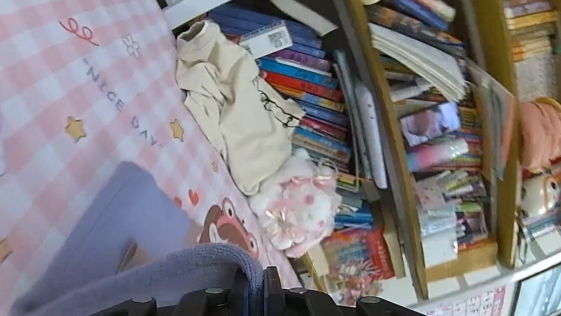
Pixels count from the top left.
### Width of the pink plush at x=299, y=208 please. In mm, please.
191 mm

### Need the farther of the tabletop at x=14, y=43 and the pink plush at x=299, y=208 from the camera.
The pink plush

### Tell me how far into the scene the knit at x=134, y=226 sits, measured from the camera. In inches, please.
12.2 in

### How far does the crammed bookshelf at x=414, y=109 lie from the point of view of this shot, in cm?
64.9 cm

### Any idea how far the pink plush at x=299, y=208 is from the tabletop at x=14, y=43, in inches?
21.5 in

